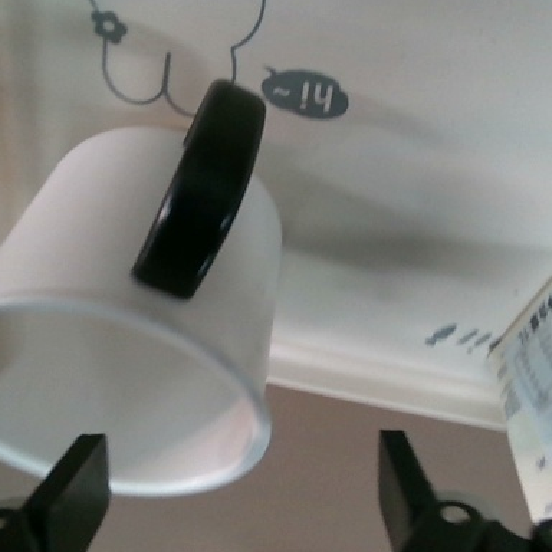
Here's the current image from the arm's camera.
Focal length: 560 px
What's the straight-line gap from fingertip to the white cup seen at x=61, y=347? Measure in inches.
3.2
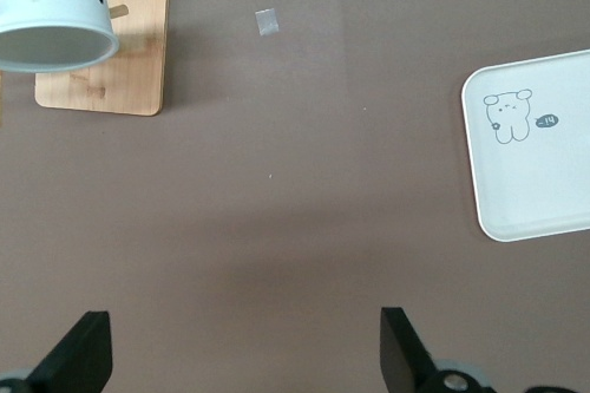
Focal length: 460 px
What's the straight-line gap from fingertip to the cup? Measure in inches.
9.4
